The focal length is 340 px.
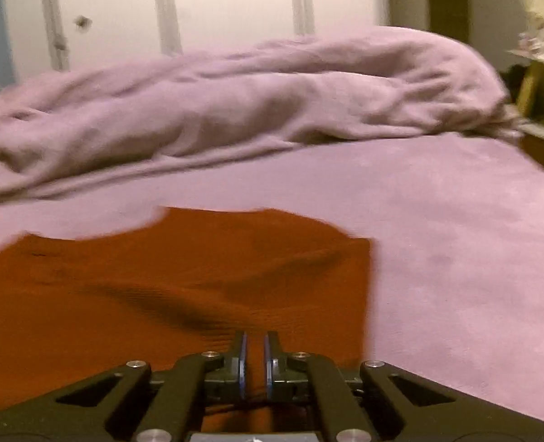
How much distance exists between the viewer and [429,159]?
15.90 inches

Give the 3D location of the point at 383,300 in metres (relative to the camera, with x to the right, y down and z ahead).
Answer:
(0.076, 0.052, 0.214)

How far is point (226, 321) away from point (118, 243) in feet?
0.50

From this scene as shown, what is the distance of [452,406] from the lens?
59mm

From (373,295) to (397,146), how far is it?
0.976 ft

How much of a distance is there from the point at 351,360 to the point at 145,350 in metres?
0.12

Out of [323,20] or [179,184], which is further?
[323,20]

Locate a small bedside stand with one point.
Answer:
(543, 102)

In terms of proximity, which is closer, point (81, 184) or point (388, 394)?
point (388, 394)

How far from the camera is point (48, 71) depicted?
1.80 meters

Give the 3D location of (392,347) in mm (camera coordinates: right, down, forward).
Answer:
(72, 72, 179)

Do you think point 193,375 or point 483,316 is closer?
point 193,375

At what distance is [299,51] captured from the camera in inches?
22.08

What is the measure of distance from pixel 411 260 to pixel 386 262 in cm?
2.1

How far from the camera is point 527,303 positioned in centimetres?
18.9

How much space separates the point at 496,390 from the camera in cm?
13.9

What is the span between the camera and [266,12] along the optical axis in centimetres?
169.9

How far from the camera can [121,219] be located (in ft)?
1.13
